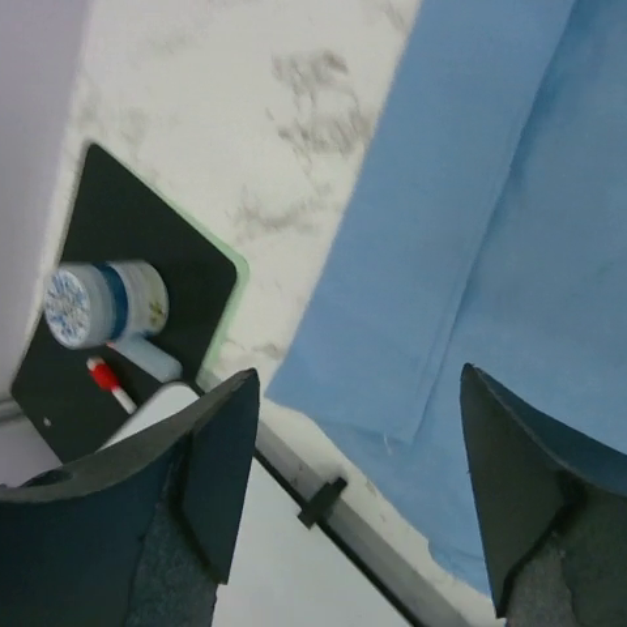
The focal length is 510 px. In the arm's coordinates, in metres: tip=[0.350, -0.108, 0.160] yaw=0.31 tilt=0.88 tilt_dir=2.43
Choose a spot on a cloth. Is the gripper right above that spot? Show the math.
Cloth: pixel (587, 260)
Where the gripper would land: (515, 309)
Error right in the image ≈ 0.035 m
Error up in the image ≈ 0.027 m
Image right, in the arm's axes = (cos(yaw), sin(yaw)) = (cos(0.31), sin(0.31)) = (0.952, 0.305)
Image up, in the arm's axes = (-sin(yaw), cos(yaw)) = (-0.305, 0.952)
Move = error right × image right + error up × image up = 0.035 × (0.952, 0.305) + 0.027 × (-0.305, 0.952) = (0.025, 0.036) m
New position = tip + move = (0.350, -0.108) + (0.025, 0.036) = (0.375, -0.072) m
Length of the move = √(0.025² + 0.036²) = 0.044 m
Lined up (within 0.02 m)? 0.044 ≥ 0.02, so no
